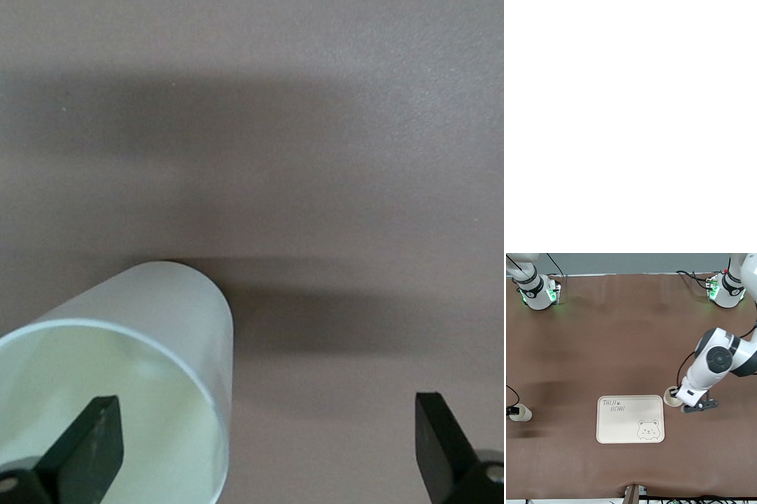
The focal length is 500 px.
Is my end effector aligned on the cup at <162, 423> inside 2.1 centimeters? Yes or no?
no

How far should the end effector advance along its axis to be level with the cup at <162, 423> in cm?
2.6 centimeters

